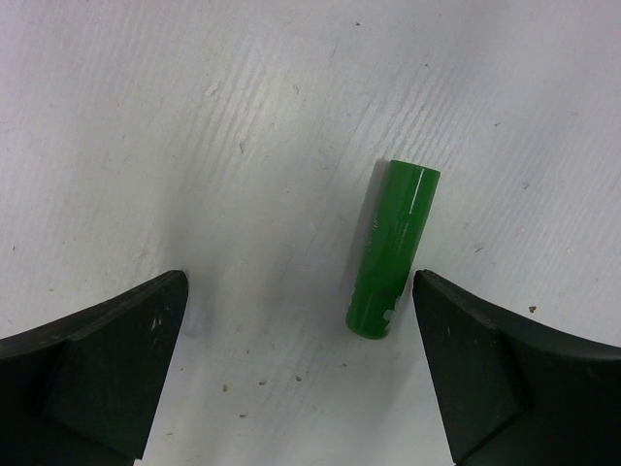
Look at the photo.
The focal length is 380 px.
[INFO] the green tube width, estimated (inches): 0.7
[INFO] the green tube max extent (inches): 2.6
